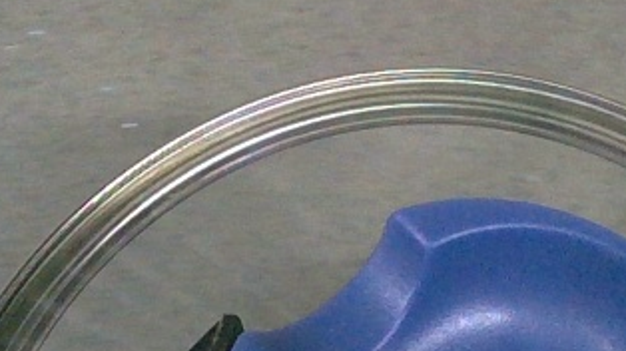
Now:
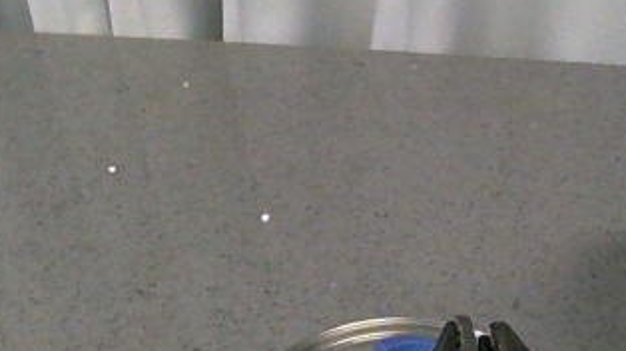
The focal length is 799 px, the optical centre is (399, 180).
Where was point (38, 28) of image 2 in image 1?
out of view
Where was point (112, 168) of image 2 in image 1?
out of view
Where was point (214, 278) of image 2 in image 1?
out of view
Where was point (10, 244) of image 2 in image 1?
out of view
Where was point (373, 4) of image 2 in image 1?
out of view
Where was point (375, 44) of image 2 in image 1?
out of view
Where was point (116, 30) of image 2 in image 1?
out of view
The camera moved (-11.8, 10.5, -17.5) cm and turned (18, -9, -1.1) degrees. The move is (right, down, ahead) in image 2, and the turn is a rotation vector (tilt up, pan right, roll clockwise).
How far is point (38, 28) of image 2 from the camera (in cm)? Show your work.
Same point in image 1: out of view, so can't triangulate
Estimated depth ~ 70.4 cm
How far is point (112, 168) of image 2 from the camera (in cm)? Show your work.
Same point in image 1: out of view, so can't triangulate
Estimated depth ~ 53.8 cm
